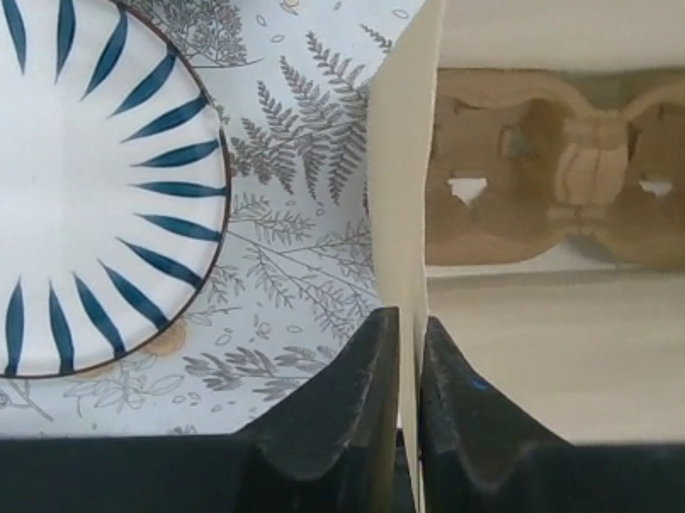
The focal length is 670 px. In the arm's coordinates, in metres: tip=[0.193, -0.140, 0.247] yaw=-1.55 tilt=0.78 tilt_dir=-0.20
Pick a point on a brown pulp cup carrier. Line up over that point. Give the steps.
Brown pulp cup carrier: at (680, 179)
Where the gripper would land: (324, 232)
Gap right in the picture: about 0.190 m
Gap up in the picture: about 0.031 m
Picture right, in the arm's axes = (cos(yaw), sin(yaw)) = (cos(-1.55), sin(-1.55)) = (0.021, -1.000)
Picture up, in the arm's axes = (-sin(yaw), cos(yaw)) = (1.000, 0.021)
Move = gap right * picture right + gap up * picture up = 0.190 * (0.021, -1.000) + 0.031 * (1.000, 0.021) = (0.035, -0.189) m
Target = tip + move = (0.193, -0.140) + (0.035, -0.189) = (0.228, -0.329) m
Length of the move = sqrt(0.035^2 + (-0.189)^2) = 0.192 m
Lined up before the move (within 0.02 m)? 0.192 >= 0.02, so no
